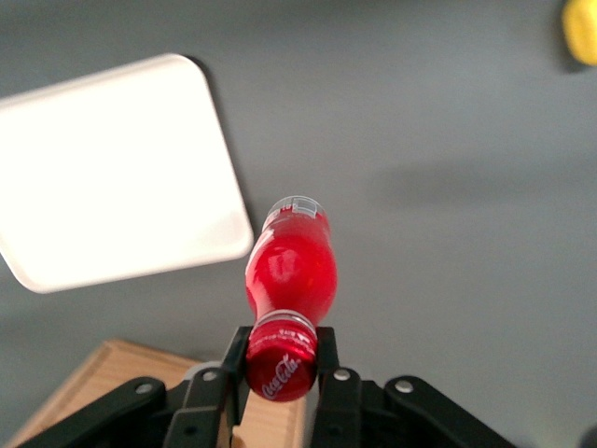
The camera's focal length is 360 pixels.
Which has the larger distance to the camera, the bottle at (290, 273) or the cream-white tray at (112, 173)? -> cream-white tray
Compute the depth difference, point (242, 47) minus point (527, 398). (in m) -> -0.163
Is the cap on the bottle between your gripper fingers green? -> No, the cap is red.
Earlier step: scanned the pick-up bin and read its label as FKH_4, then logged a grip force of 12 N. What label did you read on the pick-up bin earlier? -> The label I read on the pick-up bin was FKH_4.
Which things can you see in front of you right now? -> I can see a red bottle, a cream-white tray, a wooden board-like object, part of a yellow object and my black gripper on a grey surface.
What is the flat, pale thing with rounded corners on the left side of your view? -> It looks like a cream-white tray.
